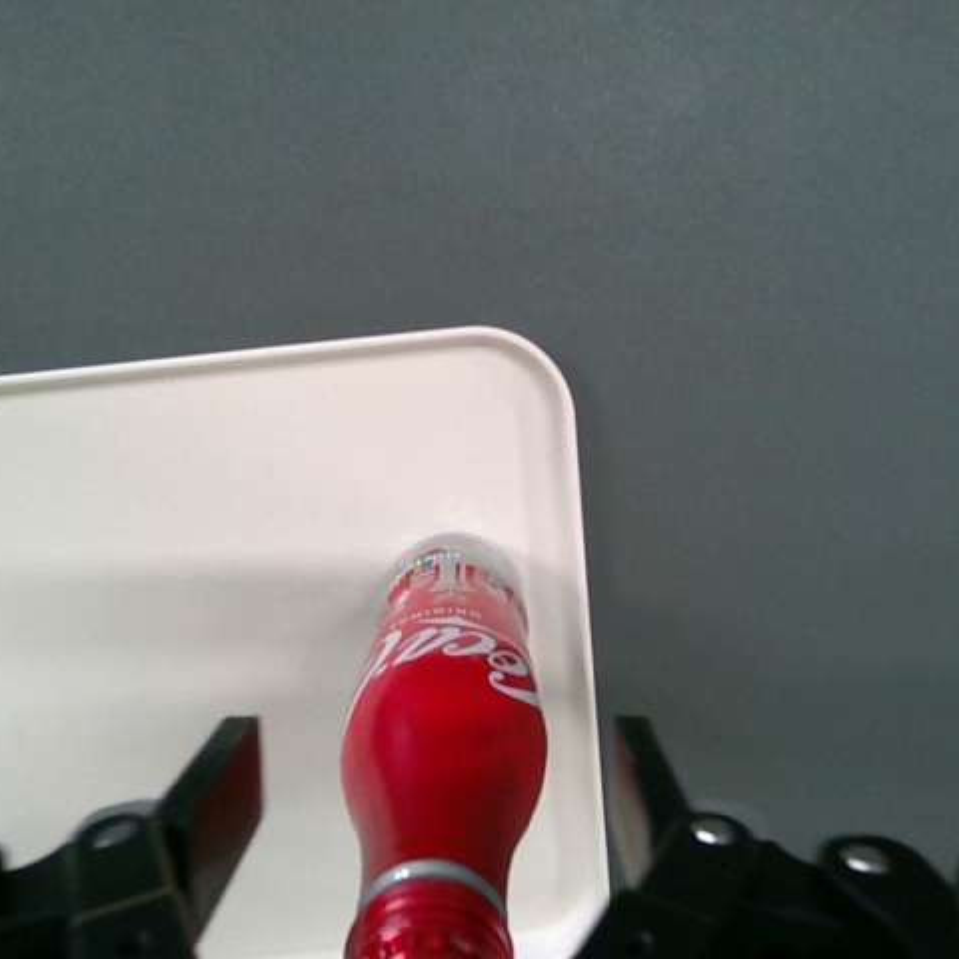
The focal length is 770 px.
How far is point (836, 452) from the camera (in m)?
0.29
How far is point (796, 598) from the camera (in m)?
0.30
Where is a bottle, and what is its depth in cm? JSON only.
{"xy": [446, 728], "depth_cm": 15.2}
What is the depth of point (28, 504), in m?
0.28
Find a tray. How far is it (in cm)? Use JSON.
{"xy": [86, 564], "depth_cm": 28.5}
